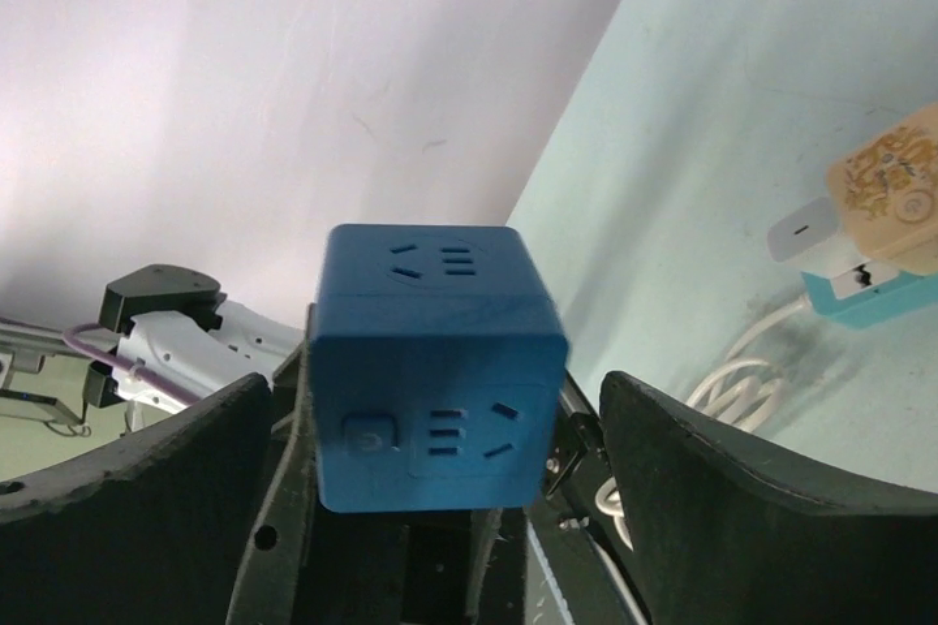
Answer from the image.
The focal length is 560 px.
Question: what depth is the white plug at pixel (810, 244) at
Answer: about 11.9 in

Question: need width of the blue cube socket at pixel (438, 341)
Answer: about 2.3 in

